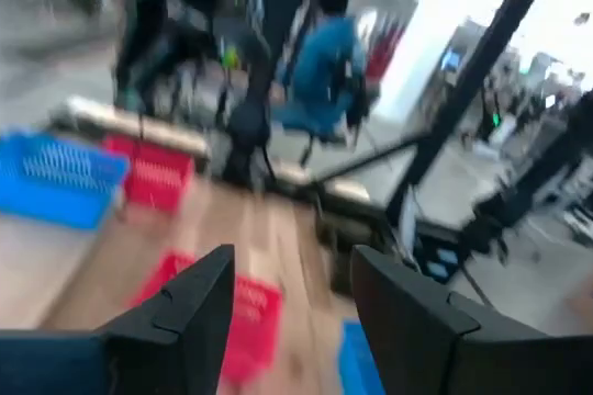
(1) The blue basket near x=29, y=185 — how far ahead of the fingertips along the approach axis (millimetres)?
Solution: 287mm
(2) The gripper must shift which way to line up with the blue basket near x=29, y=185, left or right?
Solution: Left
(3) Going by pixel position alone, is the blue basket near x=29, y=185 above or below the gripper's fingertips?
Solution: Above
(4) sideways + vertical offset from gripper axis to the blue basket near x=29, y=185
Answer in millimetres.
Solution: 284mm to the left / 66mm down
